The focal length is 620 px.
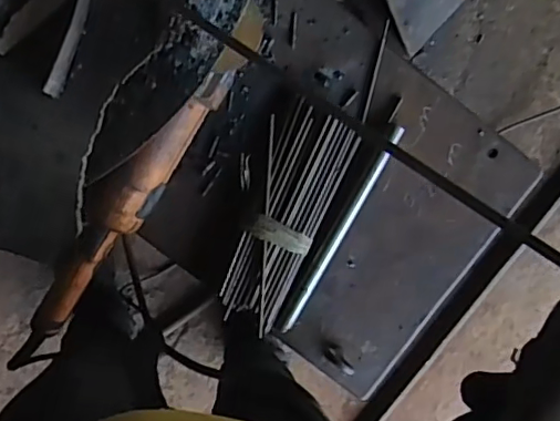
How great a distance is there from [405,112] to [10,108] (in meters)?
0.436

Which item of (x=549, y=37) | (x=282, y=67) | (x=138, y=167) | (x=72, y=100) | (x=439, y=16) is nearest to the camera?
(x=72, y=100)

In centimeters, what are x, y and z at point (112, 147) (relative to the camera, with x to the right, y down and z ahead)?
(-9.6, -3.6, 35.7)

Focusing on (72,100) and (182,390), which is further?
(182,390)

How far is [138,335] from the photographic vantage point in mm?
1112

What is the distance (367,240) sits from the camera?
2.237 feet

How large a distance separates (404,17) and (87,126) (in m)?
0.778

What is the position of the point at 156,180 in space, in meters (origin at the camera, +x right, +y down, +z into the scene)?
(-0.119, -0.029, 0.601)

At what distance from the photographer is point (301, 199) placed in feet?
2.145

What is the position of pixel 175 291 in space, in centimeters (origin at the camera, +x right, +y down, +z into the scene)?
(-19.9, 15.5, 118.9)

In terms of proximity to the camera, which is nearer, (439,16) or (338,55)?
(338,55)

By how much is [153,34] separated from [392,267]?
16.89 inches

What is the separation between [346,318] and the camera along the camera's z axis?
0.681m

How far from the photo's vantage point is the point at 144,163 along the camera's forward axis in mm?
588

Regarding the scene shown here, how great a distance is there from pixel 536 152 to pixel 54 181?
107.7cm

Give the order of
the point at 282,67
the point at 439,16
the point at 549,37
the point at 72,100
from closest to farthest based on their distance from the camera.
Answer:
the point at 72,100
the point at 282,67
the point at 439,16
the point at 549,37

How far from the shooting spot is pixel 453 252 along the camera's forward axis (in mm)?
675

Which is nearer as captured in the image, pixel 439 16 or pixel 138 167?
pixel 138 167

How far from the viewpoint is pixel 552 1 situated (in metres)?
1.165

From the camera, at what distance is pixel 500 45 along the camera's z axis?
46.27 inches

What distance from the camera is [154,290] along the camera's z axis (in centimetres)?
117.7

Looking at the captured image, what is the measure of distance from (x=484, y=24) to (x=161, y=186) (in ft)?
2.680

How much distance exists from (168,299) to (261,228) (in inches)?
23.77
